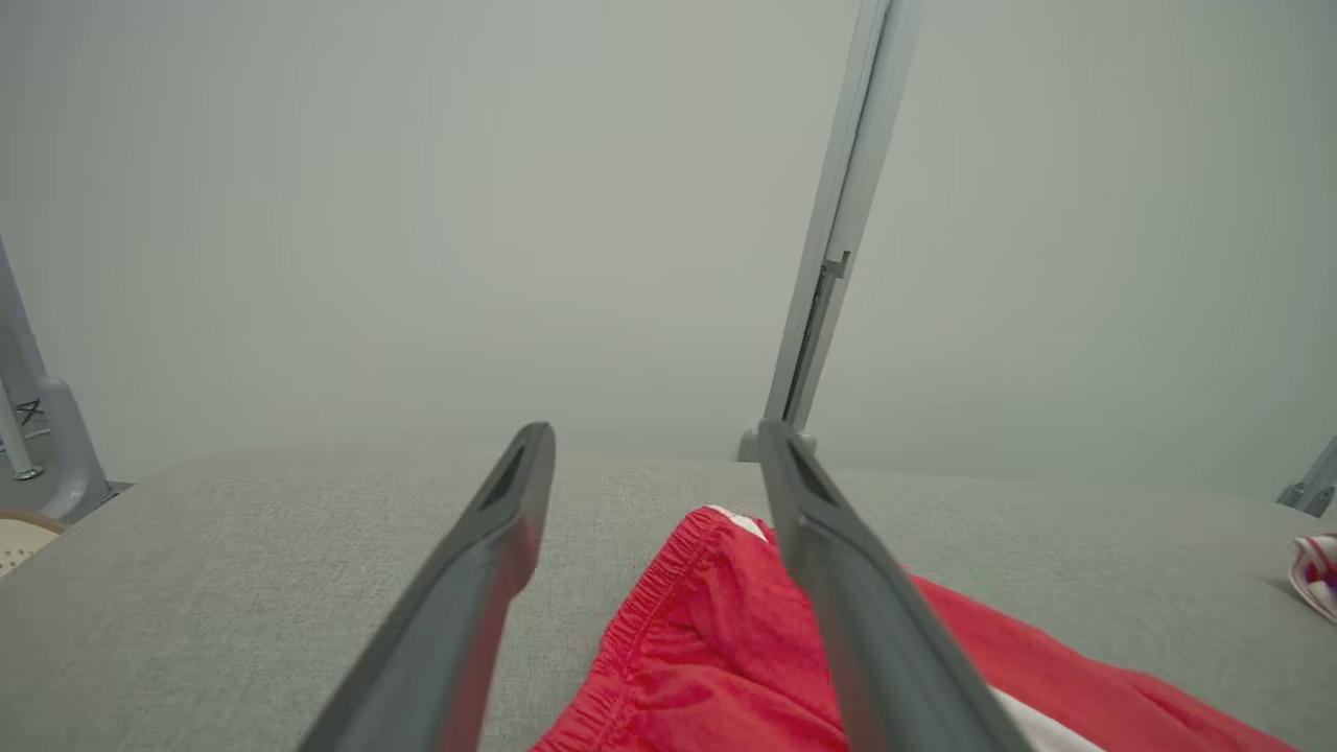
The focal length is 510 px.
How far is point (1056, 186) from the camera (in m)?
0.627
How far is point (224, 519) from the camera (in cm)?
29.4
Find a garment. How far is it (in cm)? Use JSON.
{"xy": [707, 680], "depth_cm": 21.9}
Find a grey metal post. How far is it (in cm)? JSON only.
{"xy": [884, 85], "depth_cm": 57.0}
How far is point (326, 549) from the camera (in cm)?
27.6
